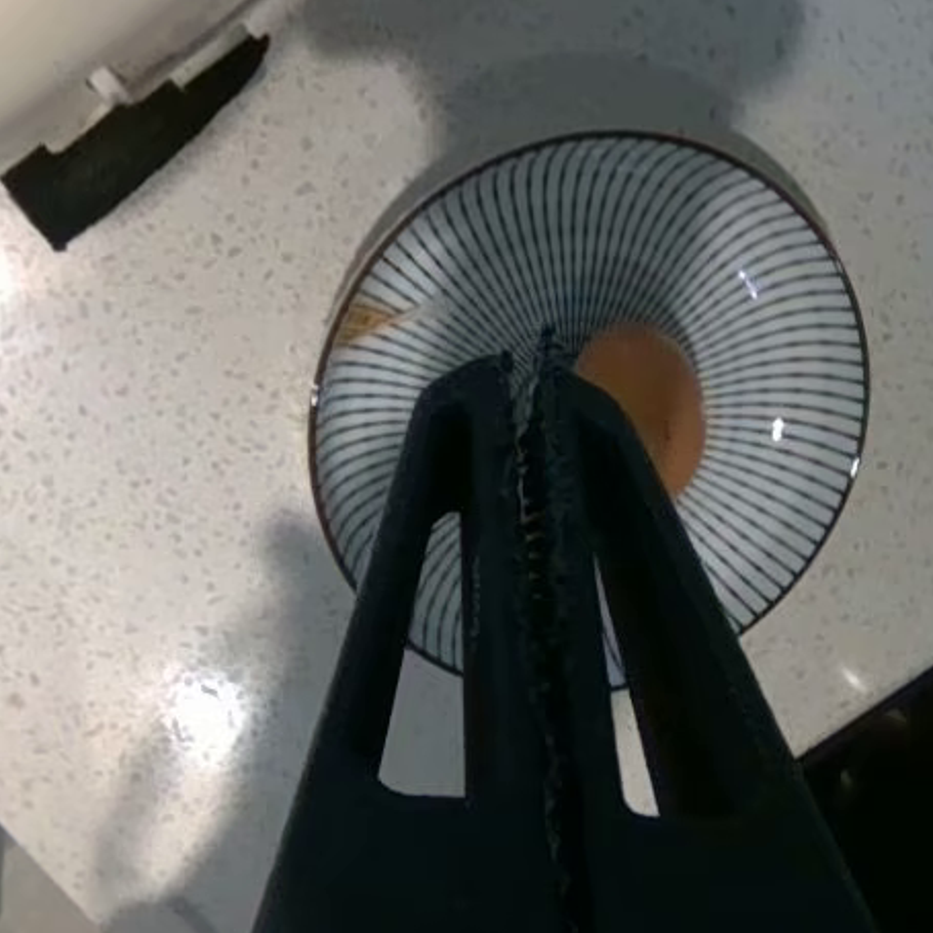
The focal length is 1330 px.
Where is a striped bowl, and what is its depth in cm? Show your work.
Location: (712, 247)
Edges: (325, 338), (868, 402)
Size in pixels = √((868 − 325)² + (402 − 338)²) = 547 px
True size ≈ 17.6 cm
Distance from the camera = focal length × true size ÷ size in pixels = 1330 × 17.6 ÷ 547 = 42.8 cm
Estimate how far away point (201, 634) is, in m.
0.436
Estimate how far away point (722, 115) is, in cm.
40.8
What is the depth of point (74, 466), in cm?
41.1
